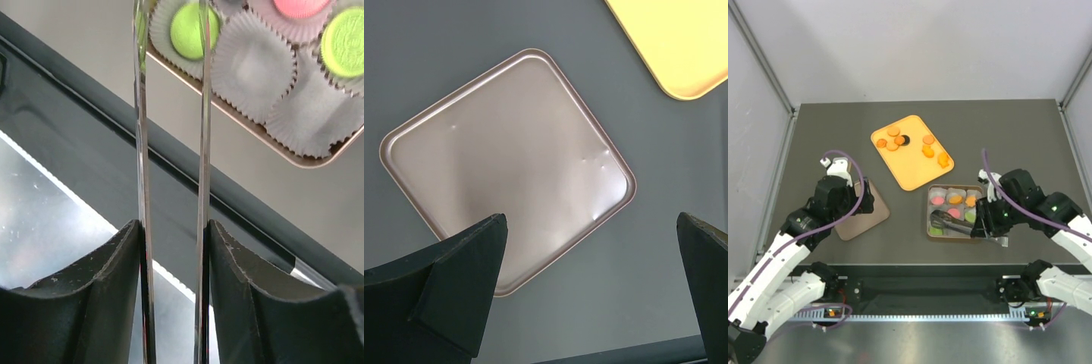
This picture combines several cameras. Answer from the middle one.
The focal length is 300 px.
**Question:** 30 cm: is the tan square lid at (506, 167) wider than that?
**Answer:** no

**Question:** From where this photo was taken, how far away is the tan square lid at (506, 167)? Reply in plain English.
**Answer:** The tan square lid at (506, 167) has a depth from the camera of 294 mm.

